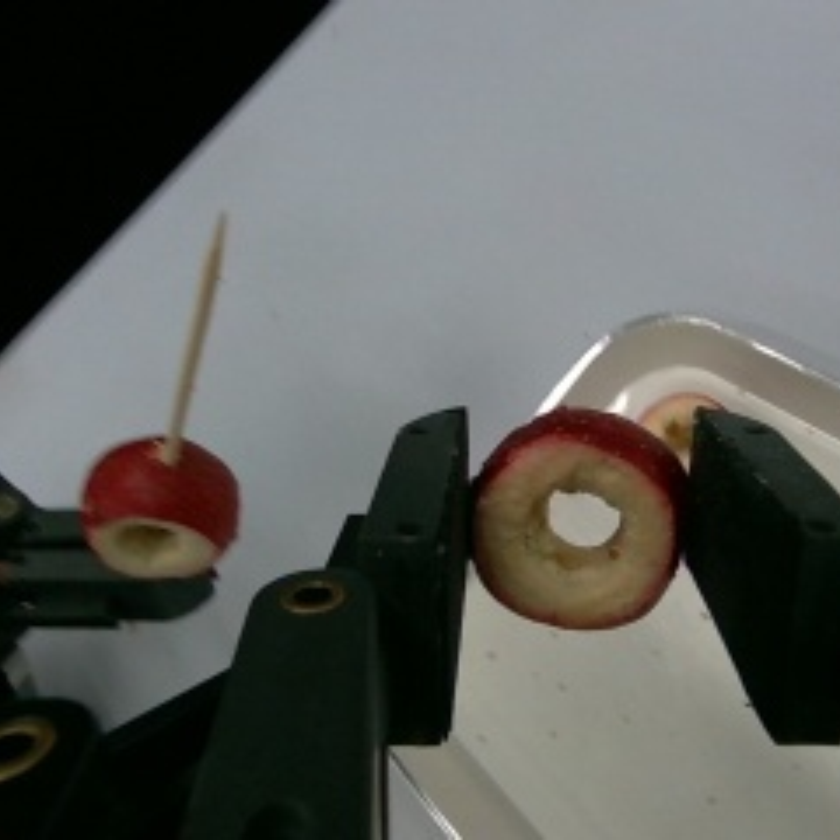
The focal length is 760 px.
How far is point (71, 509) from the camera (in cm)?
19.0
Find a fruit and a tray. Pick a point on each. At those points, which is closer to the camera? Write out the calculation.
Fruit: at (579, 586), depth ≈ 8.4 cm
Tray: at (610, 743), depth ≈ 19.5 cm
Comparison: 8.4 < 19.5
Closer to the camera: fruit
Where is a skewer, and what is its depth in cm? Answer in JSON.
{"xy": [166, 456], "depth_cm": 15.0}
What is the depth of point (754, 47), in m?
0.285
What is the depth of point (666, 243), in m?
0.262
